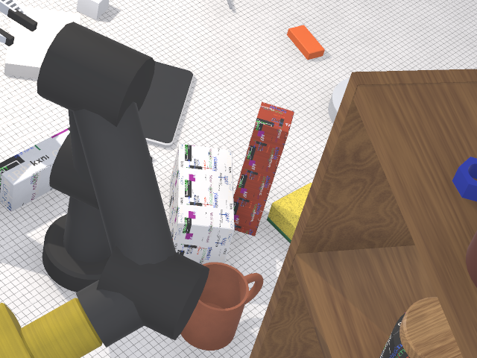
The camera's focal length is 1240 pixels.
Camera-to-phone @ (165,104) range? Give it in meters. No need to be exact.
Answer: ~1.7 m
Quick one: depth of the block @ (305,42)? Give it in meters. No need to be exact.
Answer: ~1.8 m
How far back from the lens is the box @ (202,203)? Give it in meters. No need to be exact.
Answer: ~1.5 m
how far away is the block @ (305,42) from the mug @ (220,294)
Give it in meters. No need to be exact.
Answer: ~0.5 m
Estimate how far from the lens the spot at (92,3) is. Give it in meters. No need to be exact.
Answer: ~1.8 m
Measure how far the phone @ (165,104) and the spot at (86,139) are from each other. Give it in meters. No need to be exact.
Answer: ~0.5 m
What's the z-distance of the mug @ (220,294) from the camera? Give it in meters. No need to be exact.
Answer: ~1.5 m
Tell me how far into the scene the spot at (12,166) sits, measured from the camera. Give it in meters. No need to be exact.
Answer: ~1.5 m
